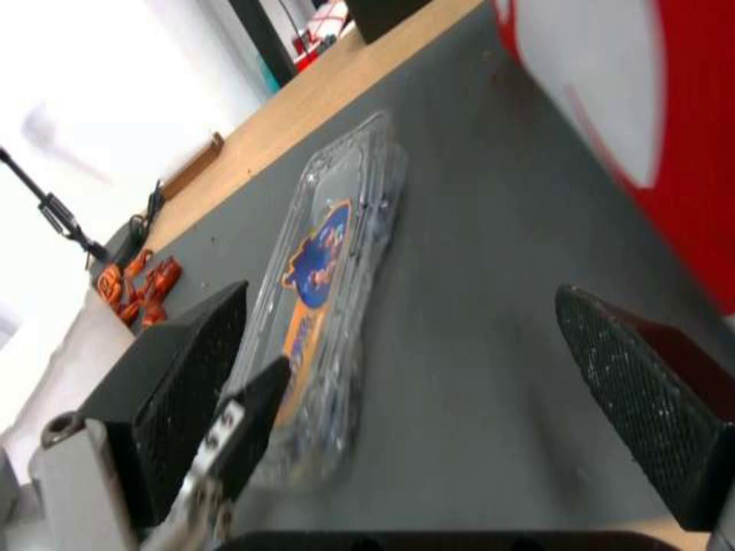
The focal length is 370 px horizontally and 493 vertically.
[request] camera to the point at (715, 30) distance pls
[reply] 0.090 metres
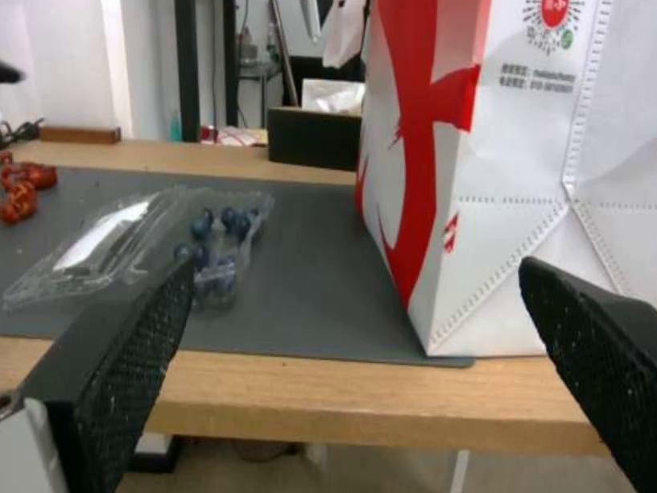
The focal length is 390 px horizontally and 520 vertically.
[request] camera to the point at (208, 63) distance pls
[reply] 1.204 metres
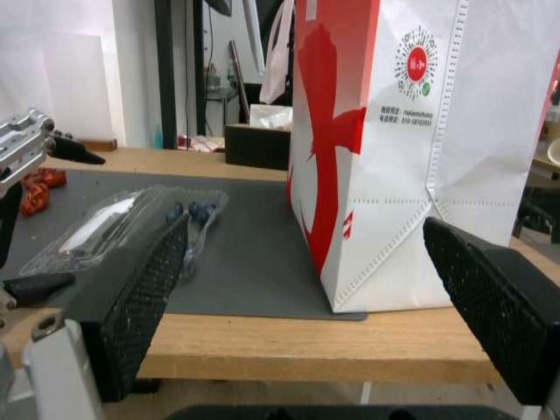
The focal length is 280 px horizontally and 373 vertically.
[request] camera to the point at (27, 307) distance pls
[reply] 0.282 metres
